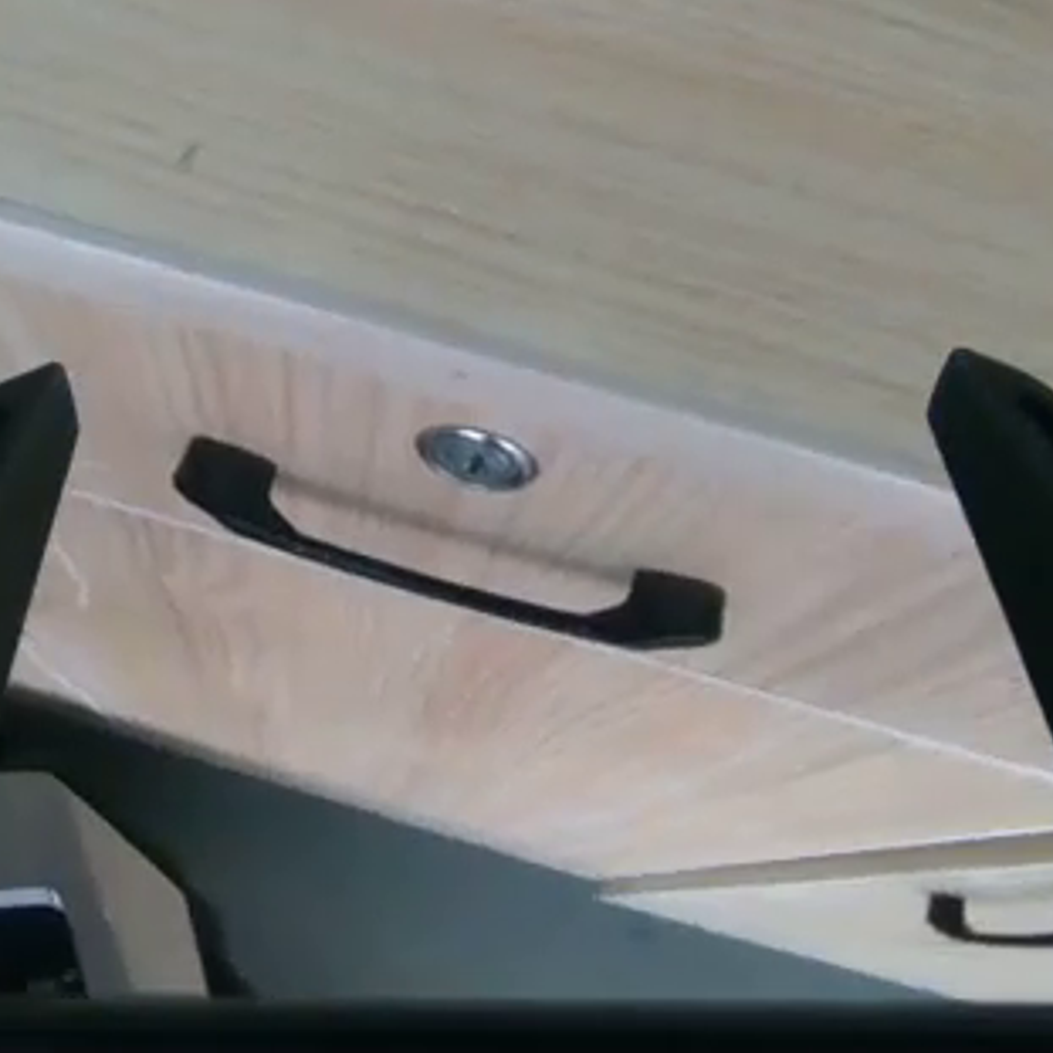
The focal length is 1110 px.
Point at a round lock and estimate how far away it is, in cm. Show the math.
Pixel: (475, 458)
Endpoints: (413, 441), (535, 472)
Size in the image = √((535 - 413)² + (472 - 441)²) = 126 px
True size ≈ 2.6 cm
Distance from the camera = focal length · true size / size in the image = 1110 · 2.6 / 126 = 22.9 cm
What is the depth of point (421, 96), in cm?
21.1
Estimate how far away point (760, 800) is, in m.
0.52
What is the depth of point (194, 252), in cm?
19.4
